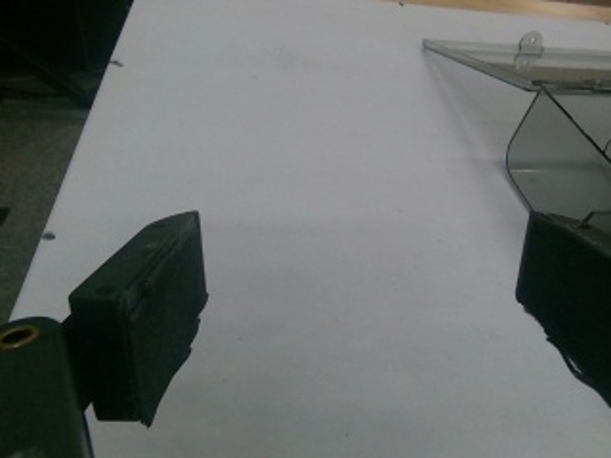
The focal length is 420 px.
i need the depth for the box located at (602, 163) 155 mm
Is the spot at (316, 300) nearer than 70 mm to the camera or not? Nope
How much distance separates the camera from the spot at (0, 121)? 1139 mm
how far the box located at (602, 163) from the spot at (247, 319) 147 mm
Depth-wise, how much farther is the spot at (0, 62) than the spot at (231, 302)? 959 mm
